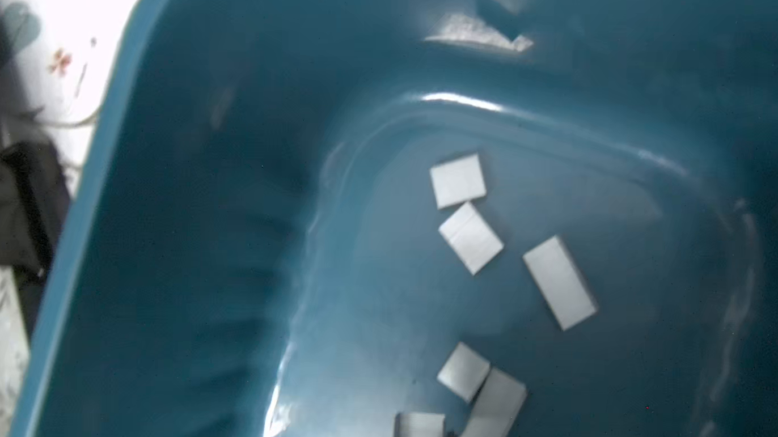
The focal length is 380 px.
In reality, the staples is 1.4 centimeters wide.
